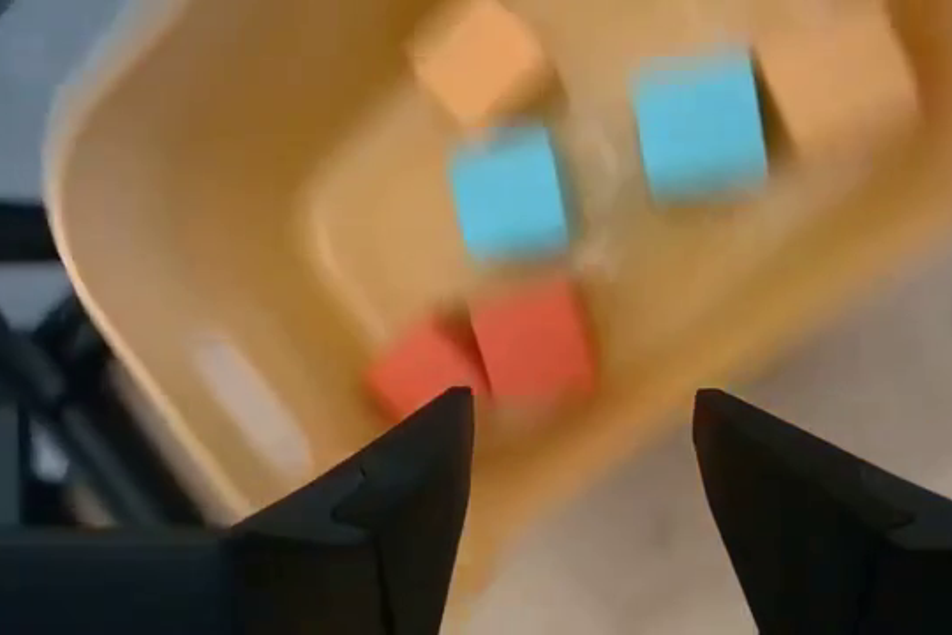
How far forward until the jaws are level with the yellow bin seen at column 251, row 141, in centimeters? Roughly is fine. Around 8 cm.
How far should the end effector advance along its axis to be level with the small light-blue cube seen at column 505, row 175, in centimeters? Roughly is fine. Around 6 cm.
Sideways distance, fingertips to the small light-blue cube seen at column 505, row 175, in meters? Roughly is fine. Left 0.02 m.
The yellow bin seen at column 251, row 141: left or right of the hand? Left.
